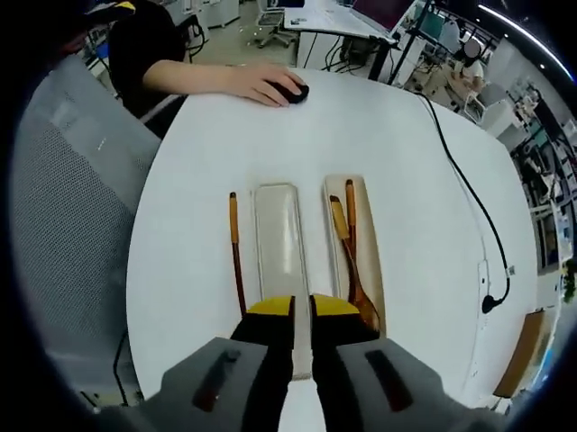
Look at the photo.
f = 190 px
Query: Depth to the wooden spoon, please. Report lengths in centimetres.
Result: 18.0 centimetres.
Query: Need depth of the chopstick at (351, 226) from the camera. Report lengths in centimetres.
Result: 21.6 centimetres.
Query: depth of pixel (305, 355)
Report lengths in centimetres.
Result: 16.5 centimetres.
